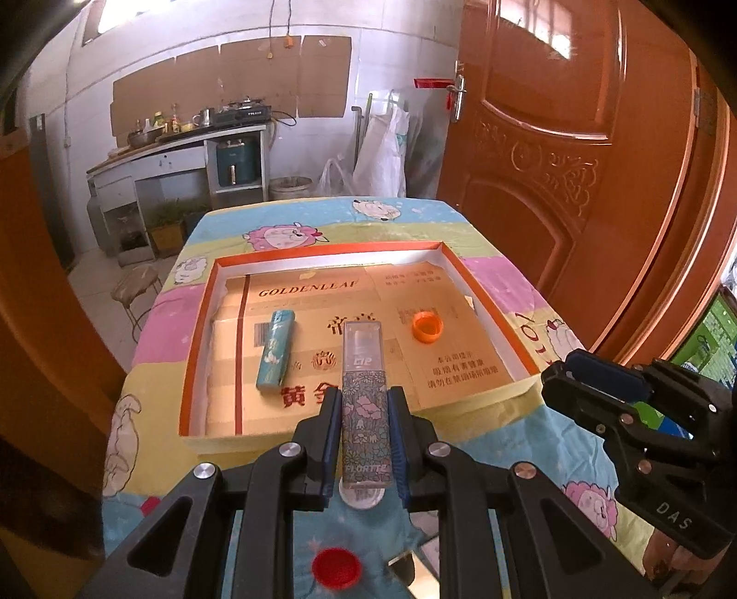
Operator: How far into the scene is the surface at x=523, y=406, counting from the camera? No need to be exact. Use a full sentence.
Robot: Relative to the camera, the surface at x=523, y=406 sits at a depth of 23 cm.
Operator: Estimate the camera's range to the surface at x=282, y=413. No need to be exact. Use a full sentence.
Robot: Looking through the camera, the surface at x=282, y=413 is about 21 cm away.
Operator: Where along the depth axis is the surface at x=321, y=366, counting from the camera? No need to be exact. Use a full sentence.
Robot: The distance from the camera to the surface at x=321, y=366 is 24 cm.
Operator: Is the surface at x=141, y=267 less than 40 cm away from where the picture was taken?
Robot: no
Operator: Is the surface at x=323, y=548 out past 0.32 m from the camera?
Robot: no
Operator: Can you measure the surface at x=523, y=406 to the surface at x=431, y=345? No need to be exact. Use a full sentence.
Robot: The distance separating the surface at x=523, y=406 and the surface at x=431, y=345 is roughly 11 cm.
